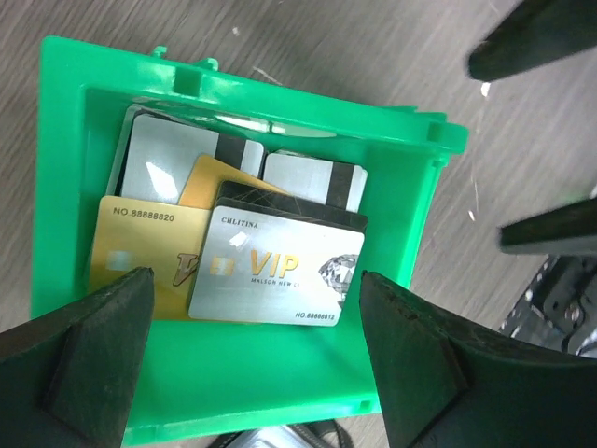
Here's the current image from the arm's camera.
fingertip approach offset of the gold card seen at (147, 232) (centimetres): 2.5
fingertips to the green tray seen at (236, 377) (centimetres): 4.6
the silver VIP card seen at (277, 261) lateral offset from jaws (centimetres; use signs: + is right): +1.0
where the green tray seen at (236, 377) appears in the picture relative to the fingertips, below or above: below
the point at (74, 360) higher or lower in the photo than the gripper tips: lower
